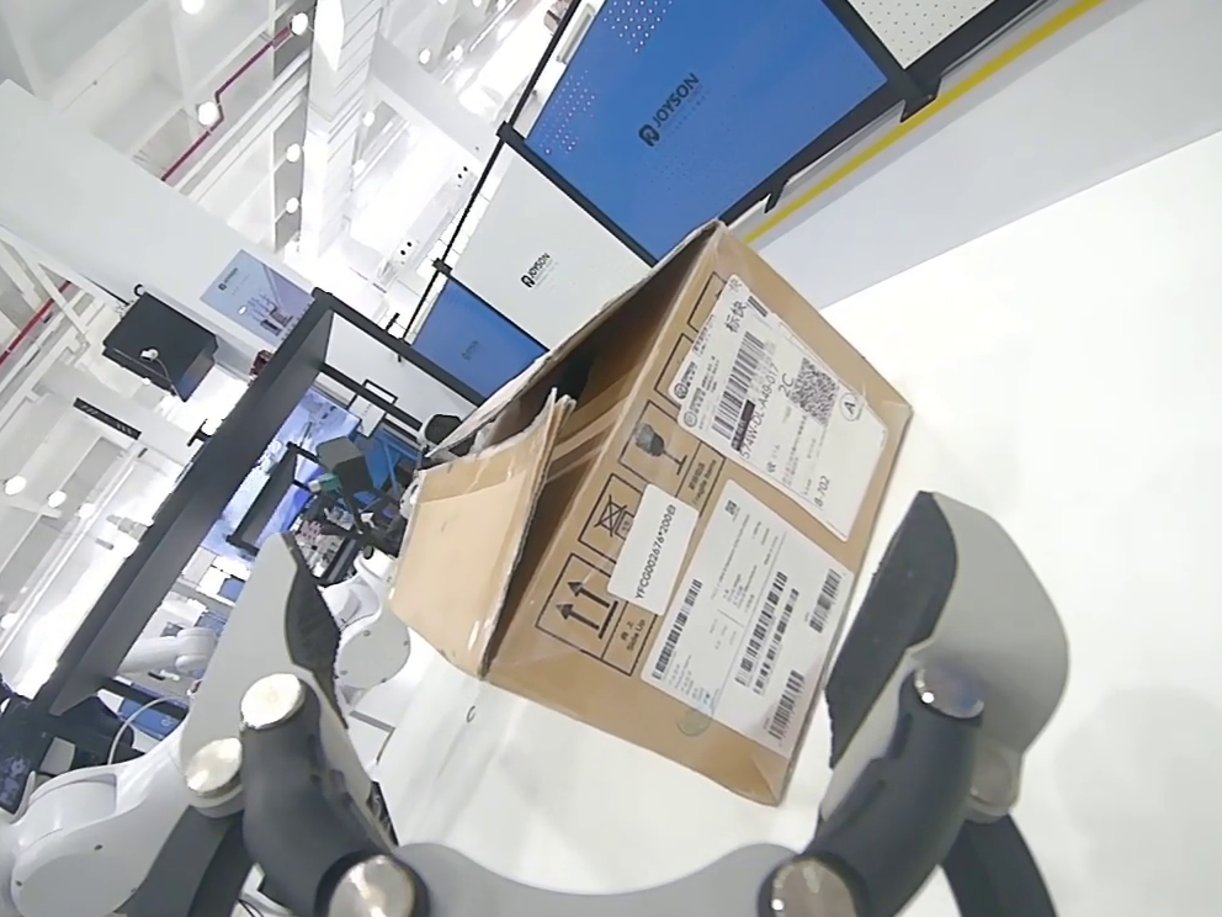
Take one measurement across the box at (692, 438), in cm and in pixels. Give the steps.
Physical span ≈ 23.3 cm
Endpoints: (568, 716), (769, 266)
Span in pixels = √((769 - 568)² + (716 - 266)²) = 493 px
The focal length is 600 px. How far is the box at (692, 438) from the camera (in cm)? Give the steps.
Depth = focal length · physical span / span in pixels = 600 · 23.3 / 493 = 28.4 cm
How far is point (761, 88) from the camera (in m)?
2.254
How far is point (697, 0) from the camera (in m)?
2.042
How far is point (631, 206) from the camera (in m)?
3.022
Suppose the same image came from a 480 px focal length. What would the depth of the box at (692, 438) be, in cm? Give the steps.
Depth = focal length · physical span / span in pixels = 480 · 23.3 / 493 = 22.7 cm
